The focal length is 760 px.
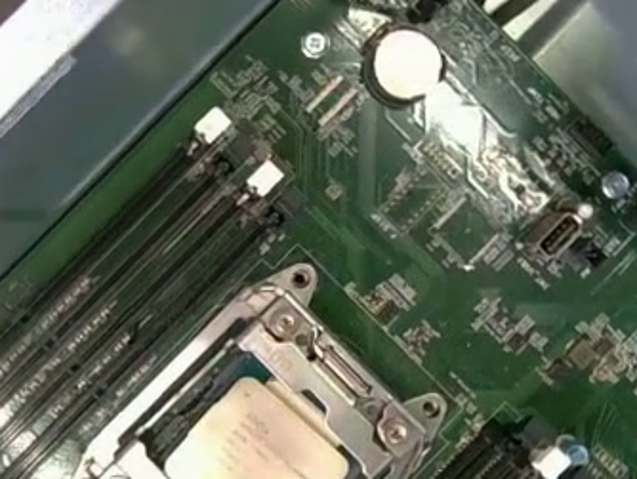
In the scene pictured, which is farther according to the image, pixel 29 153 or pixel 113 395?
pixel 113 395

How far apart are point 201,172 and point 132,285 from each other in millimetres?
39

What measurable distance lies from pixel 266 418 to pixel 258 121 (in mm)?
87

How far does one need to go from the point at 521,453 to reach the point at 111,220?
13.6cm

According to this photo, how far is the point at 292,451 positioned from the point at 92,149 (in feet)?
0.340

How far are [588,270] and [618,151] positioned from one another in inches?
1.47

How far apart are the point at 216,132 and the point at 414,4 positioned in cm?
7.4

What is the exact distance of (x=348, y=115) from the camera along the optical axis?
22.9 centimetres

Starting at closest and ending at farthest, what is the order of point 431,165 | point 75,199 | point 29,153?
point 29,153, point 75,199, point 431,165

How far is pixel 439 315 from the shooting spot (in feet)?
0.770

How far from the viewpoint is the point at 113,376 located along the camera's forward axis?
8.58 inches

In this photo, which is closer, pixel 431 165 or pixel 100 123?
pixel 100 123

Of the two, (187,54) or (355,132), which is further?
(355,132)

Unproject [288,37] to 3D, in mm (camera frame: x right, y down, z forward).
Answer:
(-9, -60, 226)

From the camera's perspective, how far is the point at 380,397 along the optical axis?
0.228 m

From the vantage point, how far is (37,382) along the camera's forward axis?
8.45 inches

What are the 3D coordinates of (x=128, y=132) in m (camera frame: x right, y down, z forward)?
(-0.052, -0.029, 0.201)

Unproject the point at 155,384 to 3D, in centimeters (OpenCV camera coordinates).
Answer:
(-4.8, 4.3, 22.0)

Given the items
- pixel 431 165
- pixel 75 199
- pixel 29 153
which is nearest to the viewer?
pixel 29 153

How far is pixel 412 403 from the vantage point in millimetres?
233

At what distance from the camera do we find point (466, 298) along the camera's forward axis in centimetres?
23.6

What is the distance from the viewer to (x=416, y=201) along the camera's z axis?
23.3cm

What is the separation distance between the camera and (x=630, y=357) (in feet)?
0.802
